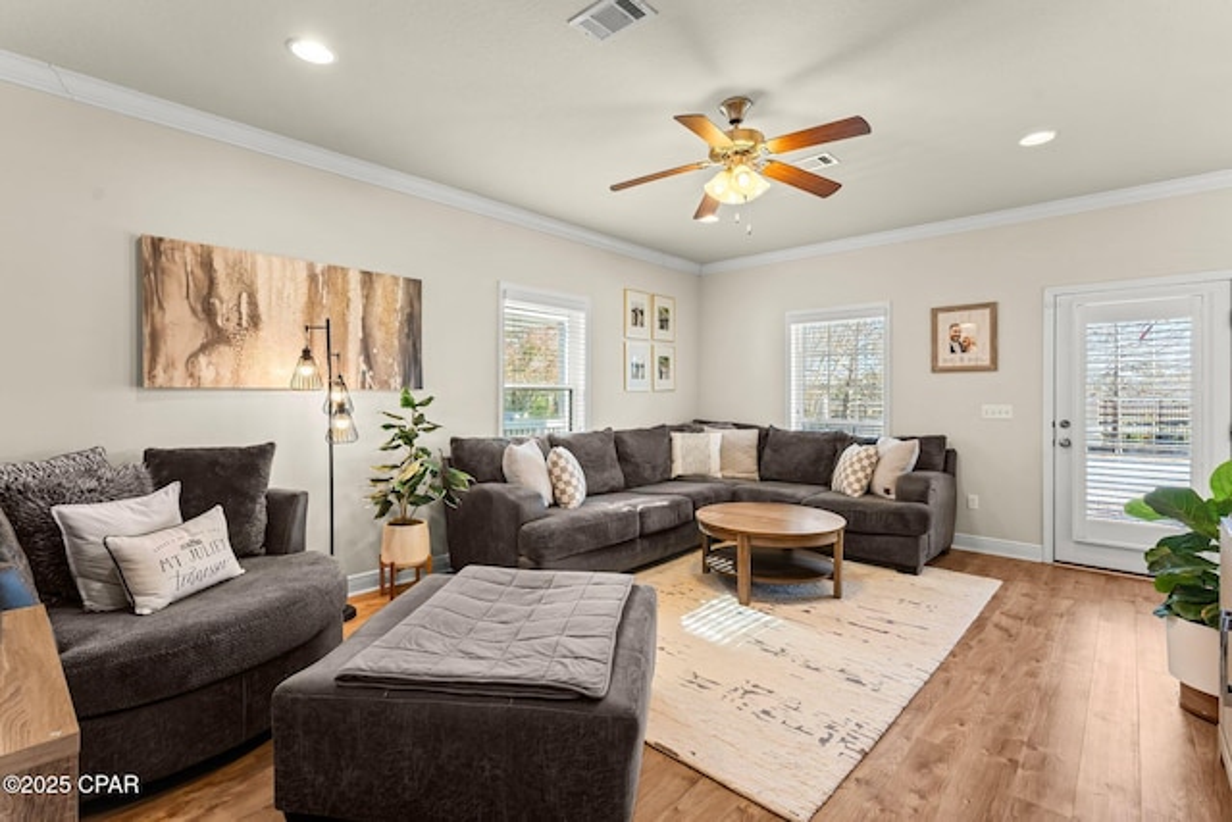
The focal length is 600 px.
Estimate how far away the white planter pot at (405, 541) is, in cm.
342.6
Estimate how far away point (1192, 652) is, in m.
2.223
